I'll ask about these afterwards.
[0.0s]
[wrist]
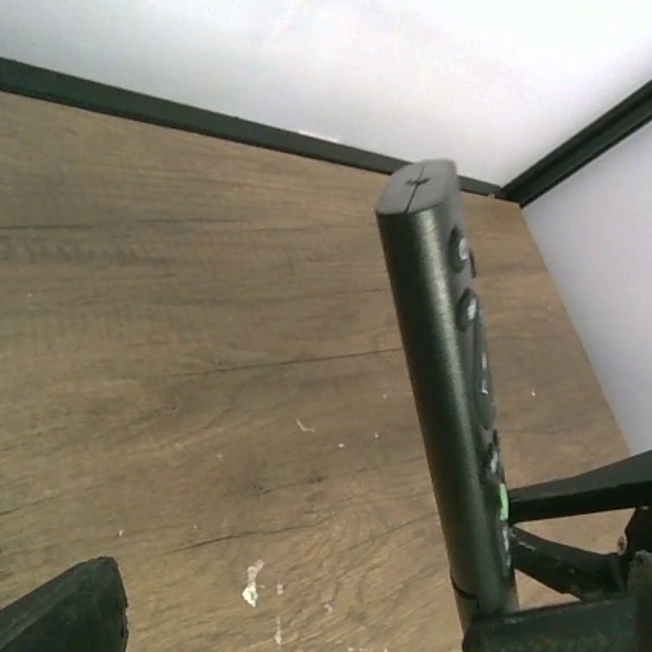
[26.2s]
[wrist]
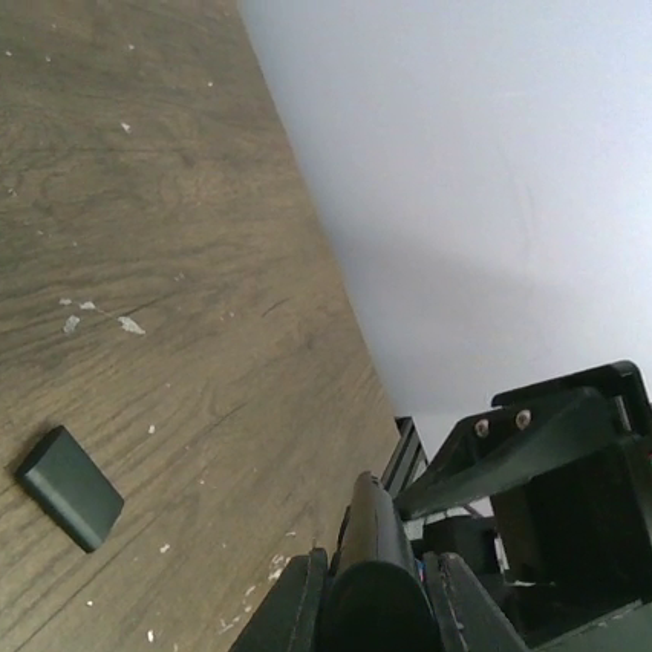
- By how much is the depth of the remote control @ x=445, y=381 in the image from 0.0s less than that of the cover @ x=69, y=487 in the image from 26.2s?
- 8.2 inches
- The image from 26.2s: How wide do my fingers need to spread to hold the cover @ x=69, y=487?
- 1.4 inches
